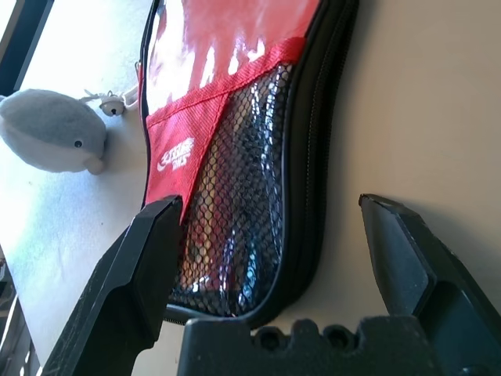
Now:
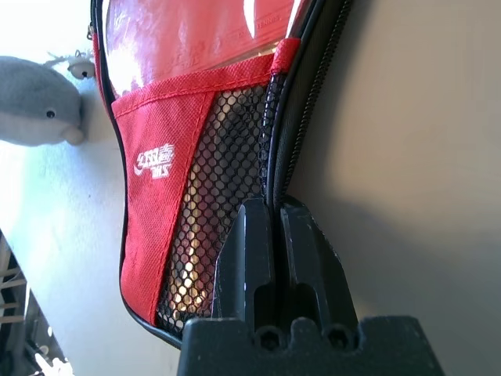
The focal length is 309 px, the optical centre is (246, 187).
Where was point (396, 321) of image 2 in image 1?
on the gripper
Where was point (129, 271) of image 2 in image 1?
hidden
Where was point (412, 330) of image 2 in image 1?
on the gripper
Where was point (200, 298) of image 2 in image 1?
hidden
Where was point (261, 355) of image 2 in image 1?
on the gripper
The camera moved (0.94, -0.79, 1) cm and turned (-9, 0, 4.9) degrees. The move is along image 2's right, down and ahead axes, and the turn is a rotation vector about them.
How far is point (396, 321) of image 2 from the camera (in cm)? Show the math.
Match in image 1: it moves with the camera, so can't triangulate
Depth by eye ≈ 5.9 cm
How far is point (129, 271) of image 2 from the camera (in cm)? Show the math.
Match in image 1: hidden, so can't triangulate
Depth by eye ≈ 15.7 cm
